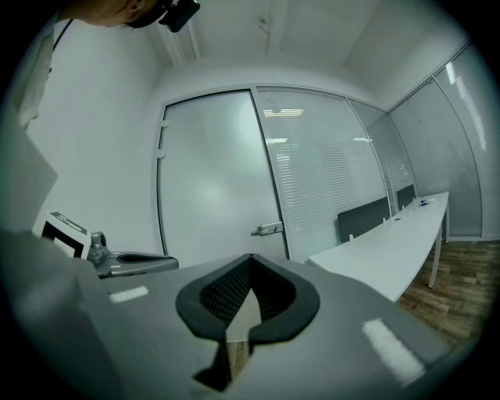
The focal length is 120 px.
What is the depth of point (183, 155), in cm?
80.5
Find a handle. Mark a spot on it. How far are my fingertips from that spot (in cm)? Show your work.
Where the fingertips would meet: at (243, 253), depth ≈ 10.7 cm
Handle: at (269, 230), depth ≈ 74.1 cm
Ahead = object depth - fingertip depth = 74.1 - 10.7 = 63.4 cm
Right of the fingertips ≈ 12.2 cm
Down from the fingertips ≈ 15.8 cm
Total distance = sqrt(ahead^2 + right^2 + down^2) = sqrt(63.4^2 + 12.2^2 + 15.8^2) = 66.5 cm
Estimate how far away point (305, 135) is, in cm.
86.3
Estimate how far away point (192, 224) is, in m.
0.739
